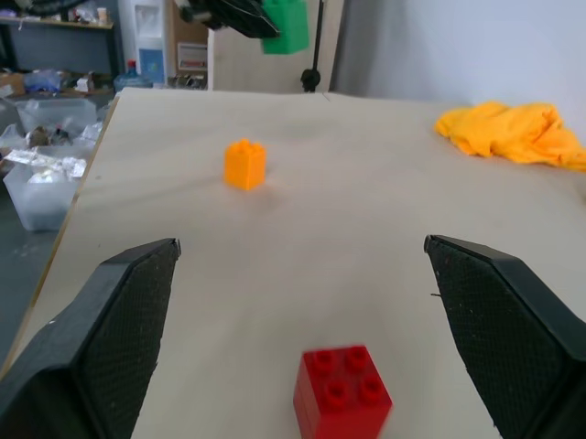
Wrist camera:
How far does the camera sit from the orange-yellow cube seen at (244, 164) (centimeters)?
36 centimeters, roughly.
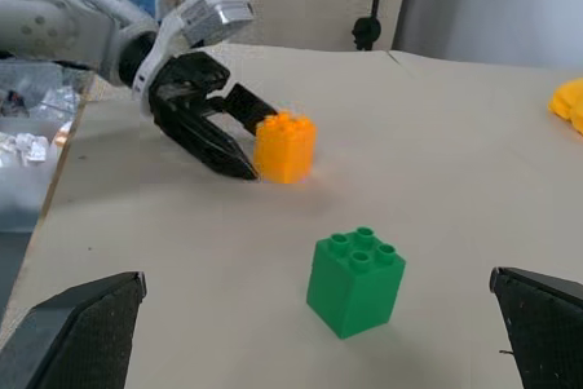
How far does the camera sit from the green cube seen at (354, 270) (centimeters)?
23 centimeters, roughly.
